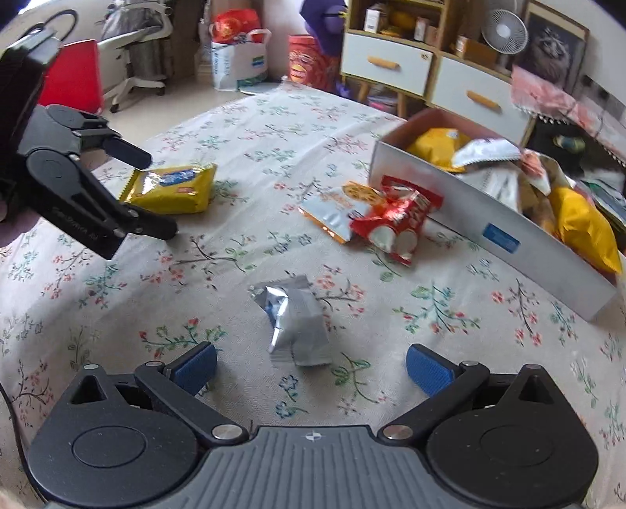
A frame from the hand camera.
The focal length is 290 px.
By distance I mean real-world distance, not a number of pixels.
Euclidean pixel 91,331–pixel 442,182: 274 mm.
pixel 442,182 camera distance: 209 mm.
camera proximity pixel 110,348 vs pixel 352,27: Pixel 110,348.
pixel 391,110 camera range: 1095 mm.
pixel 161,203 camera depth: 213 mm.
proximity winner pixel 447,79 vs pixel 91,331: Pixel 91,331.
